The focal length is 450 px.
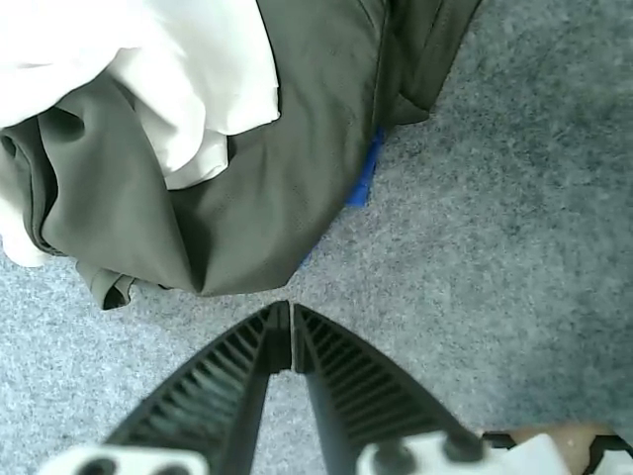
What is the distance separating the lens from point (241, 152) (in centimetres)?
20.5

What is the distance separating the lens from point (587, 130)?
0.218 metres

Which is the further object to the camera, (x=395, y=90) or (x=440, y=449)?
(x=395, y=90)

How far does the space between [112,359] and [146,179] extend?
0.169m

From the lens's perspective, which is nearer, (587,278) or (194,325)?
(587,278)

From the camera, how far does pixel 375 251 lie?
0.817 feet

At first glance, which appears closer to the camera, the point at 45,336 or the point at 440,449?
the point at 440,449

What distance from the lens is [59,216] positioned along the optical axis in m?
0.195

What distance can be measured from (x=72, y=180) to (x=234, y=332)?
0.117 metres

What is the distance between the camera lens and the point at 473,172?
0.233 metres

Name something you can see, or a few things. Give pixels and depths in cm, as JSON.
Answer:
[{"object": "olive shirt", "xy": [258, 189], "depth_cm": 19.7}, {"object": "white shirt", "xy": [159, 80], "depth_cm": 18.4}]

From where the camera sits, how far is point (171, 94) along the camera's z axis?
184 mm

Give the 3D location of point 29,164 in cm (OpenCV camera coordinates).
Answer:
(-12.2, -3.1, 19.2)

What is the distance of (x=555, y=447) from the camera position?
0.241 meters

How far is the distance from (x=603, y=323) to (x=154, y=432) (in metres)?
0.226

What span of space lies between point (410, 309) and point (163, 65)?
17.1cm

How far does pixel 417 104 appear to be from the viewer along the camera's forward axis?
0.729 feet

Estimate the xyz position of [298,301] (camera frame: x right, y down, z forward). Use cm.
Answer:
(-1.0, 3.7, 26.3)
